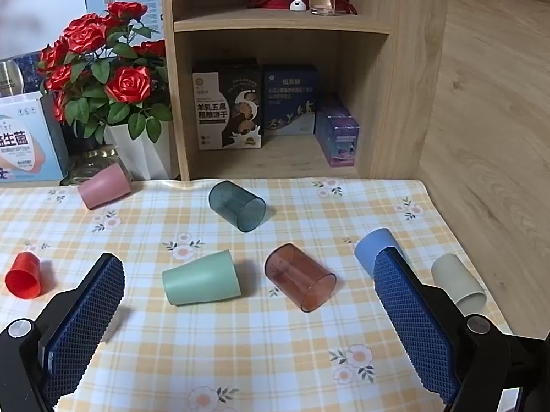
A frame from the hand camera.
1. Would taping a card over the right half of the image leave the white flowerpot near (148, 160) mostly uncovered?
yes
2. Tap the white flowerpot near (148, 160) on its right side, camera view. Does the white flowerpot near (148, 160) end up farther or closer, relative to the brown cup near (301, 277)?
farther
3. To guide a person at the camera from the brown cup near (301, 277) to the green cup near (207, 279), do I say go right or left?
left
